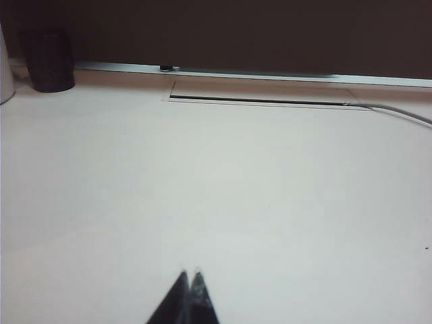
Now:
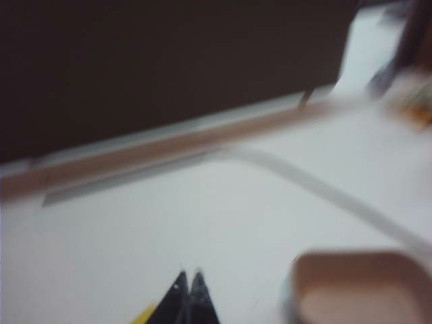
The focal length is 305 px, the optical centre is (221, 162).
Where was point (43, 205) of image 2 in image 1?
[166, 100]
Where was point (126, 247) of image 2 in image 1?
[245, 152]
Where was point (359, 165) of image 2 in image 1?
out of view
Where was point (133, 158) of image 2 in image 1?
[261, 88]
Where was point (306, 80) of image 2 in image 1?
out of view
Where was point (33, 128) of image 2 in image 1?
[176, 29]
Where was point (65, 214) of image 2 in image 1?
[186, 112]
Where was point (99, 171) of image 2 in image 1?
[224, 89]
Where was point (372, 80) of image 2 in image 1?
out of view
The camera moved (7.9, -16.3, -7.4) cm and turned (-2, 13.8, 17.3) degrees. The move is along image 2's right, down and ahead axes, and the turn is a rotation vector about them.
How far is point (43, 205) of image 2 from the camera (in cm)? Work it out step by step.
In image 1: (166, 100)
Lens distortion: small
With the camera's turn undone = (166, 100) rotated by (2, -13.8, -17.3) degrees = (66, 116)
Shift in y = 116 - 205 = -89 px
Pixels from centre = 116 - 162 = -46 px
Depth = (focal length × move down - pixels from centre × move ahead) / shift = (305 × (-16.3) - (-46) × (-7.4)) / (-89) = (-4971.5 - 340.4) / (-89) = -5311.9 / (-89) = 59.7 cm
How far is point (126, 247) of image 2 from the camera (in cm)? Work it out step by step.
In image 1: (245, 152)
Lens distortion: small
With the camera's turn undone = (245, 152) rotated by (2, -13.8, -17.3) degrees = (166, 146)
Shift in y = 146 - 247 = -101 px
Pixels from centre = 146 - 162 = -16 px
Depth = (focal length × move down - pixels from centre × move ahead) / shift = (305 × (-16.3) - (-16) × (-7.4)) / (-101) = (-4971.5 - 118.4) / (-101) = -5089.9 / (-101) = 50.4 cm
